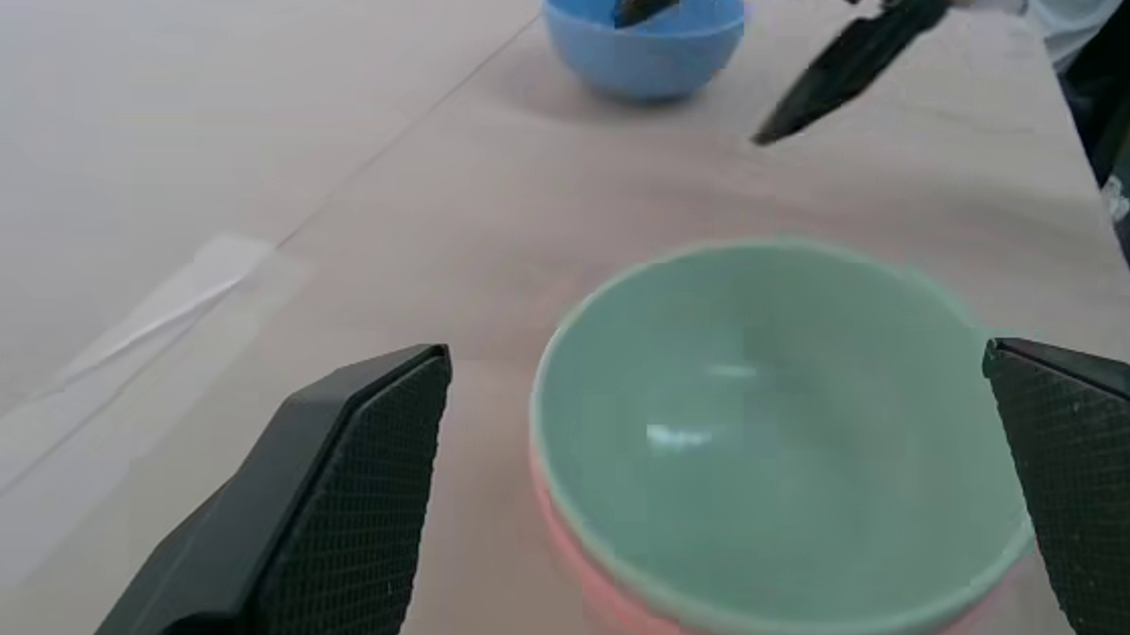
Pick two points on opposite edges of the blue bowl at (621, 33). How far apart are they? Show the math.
Physical span ≈ 10.8 cm
Opposite edges: (546, 23), (734, 48)
Span in the image = √((734 - 546)² + (48 - 23)²) = 190 px
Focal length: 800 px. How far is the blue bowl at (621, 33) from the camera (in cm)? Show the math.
Depth = focal length · physical span / span in the image = 800 · 10.8 / 190 = 45.5 cm
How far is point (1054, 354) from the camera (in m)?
0.091
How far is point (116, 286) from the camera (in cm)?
33.1
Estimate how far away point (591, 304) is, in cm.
23.6
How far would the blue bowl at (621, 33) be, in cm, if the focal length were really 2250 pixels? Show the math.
Depth = focal length · physical span / span in the image = 2250 · 10.8 / 190 = 127.9 cm
